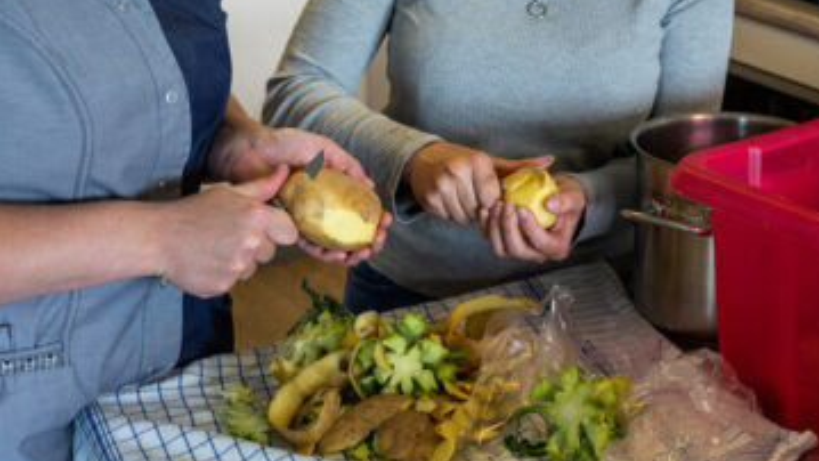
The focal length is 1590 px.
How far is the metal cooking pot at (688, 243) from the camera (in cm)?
144.5
